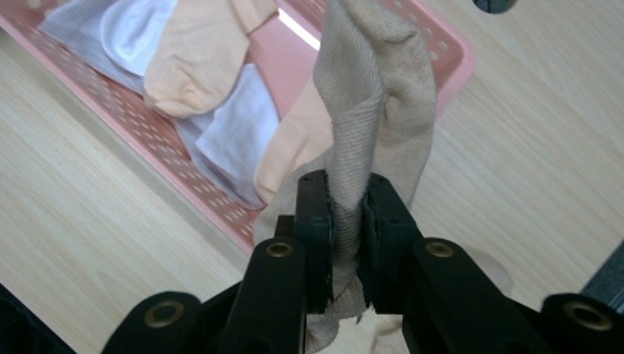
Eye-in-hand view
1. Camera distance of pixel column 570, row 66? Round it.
32 cm
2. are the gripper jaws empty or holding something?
The jaws are closed on a piece of knit fabric that looks like a sock.
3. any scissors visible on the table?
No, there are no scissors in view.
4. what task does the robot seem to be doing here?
Sorting socks with a basket
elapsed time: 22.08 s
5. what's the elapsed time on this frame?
The elapsed time is 22.08 s.
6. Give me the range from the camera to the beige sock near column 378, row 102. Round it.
9 cm
